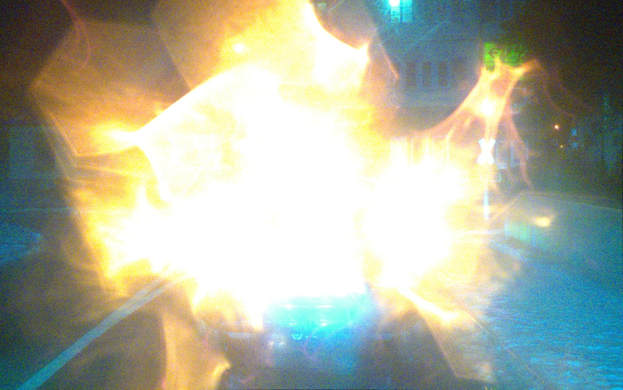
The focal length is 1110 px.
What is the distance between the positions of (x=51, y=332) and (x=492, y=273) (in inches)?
258

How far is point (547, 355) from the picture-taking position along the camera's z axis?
8.49m

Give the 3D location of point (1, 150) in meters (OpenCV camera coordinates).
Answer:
(-18.54, -2.44, 67.01)

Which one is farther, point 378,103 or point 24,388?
point 378,103

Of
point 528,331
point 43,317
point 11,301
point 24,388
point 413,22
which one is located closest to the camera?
point 24,388

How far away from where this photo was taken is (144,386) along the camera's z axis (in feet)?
25.6

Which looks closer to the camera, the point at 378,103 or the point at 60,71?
the point at 378,103

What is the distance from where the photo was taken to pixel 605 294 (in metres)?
12.2

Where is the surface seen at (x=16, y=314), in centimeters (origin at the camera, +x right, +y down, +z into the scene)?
(-312, 130, 1183)

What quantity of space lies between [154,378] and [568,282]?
7.11 m

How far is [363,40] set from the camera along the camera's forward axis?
176 ft

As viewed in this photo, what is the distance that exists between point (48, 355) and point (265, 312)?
2208mm

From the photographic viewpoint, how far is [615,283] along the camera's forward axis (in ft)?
42.4

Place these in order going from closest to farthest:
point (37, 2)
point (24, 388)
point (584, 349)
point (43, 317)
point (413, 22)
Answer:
1. point (24, 388)
2. point (584, 349)
3. point (43, 317)
4. point (413, 22)
5. point (37, 2)

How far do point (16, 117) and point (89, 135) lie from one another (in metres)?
15.5

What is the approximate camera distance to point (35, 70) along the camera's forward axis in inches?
2830

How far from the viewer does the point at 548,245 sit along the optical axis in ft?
56.5

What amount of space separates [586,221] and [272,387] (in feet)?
24.9

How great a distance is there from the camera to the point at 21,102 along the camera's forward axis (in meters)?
70.3

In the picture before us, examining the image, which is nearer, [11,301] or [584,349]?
[584,349]

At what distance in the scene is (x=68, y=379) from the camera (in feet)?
26.8

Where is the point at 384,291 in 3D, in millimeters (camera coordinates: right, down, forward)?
(541, 714, 7999)

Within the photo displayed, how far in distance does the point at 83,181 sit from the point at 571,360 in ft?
160
